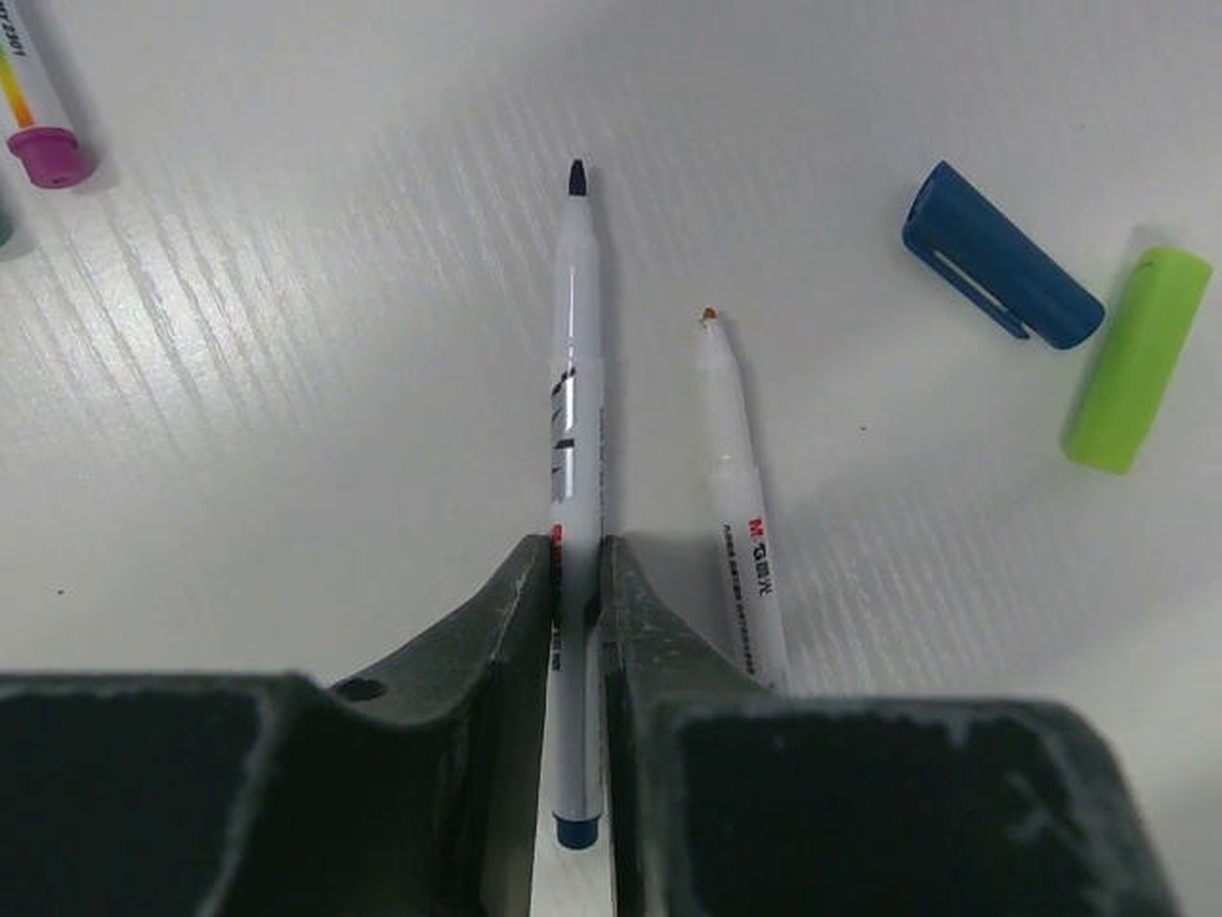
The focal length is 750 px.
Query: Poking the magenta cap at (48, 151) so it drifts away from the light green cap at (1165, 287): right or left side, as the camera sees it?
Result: right
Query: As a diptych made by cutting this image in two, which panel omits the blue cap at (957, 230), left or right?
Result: left
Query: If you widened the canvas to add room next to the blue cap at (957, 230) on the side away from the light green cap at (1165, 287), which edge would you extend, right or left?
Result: left
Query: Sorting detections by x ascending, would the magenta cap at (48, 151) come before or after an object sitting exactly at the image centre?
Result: before
